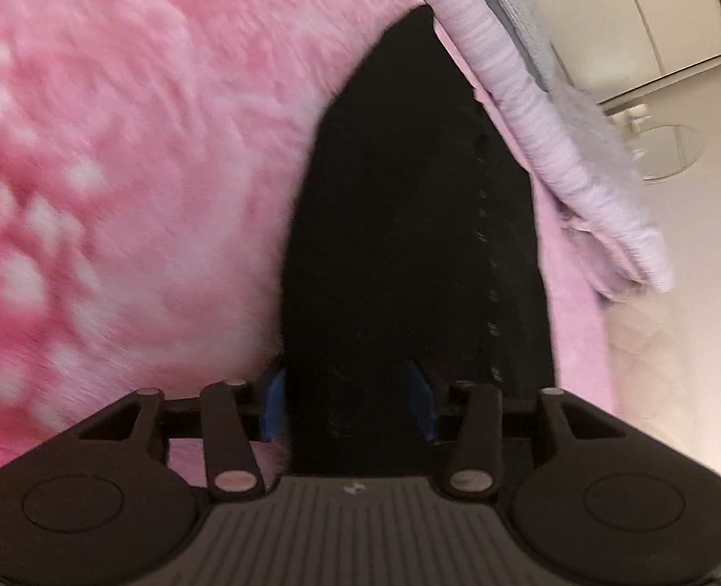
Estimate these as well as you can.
(1) Does the camera see point x=563, y=202 from a shorter distance than point x=452, y=474?
Options: Yes | No
Solution: No
(2) Does the camera see point x=379, y=238 from a shorter distance than point x=27, y=170?
Options: No | Yes
Solution: No
(3) Does the camera see point x=660, y=315 from a shorter distance than point x=652, y=150?
Options: Yes | No
Solution: Yes
(4) So how far away from us is point x=640, y=194 in this picture?
Options: 1.001 metres | 0.123 metres | 0.247 metres | 0.498 metres
Solution: 1.001 metres
(5) What's the length of the vector from point x=660, y=315 to point x=452, y=474?
Options: 0.277 metres | 1.445 metres | 0.480 metres | 0.833 metres
Solution: 1.445 metres
(6) How far is point x=379, y=238 from point x=640, y=194?
Options: 1.191 metres | 0.567 metres
Solution: 1.191 metres
